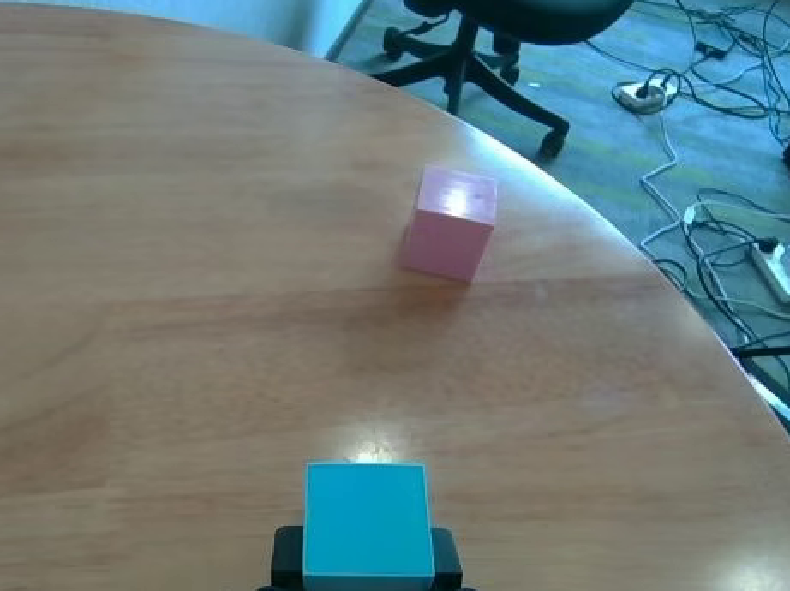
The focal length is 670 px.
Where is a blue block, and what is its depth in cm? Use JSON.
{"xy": [369, 569], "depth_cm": 15.2}
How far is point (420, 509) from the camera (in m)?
0.16
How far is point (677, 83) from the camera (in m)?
2.03
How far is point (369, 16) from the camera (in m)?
2.05
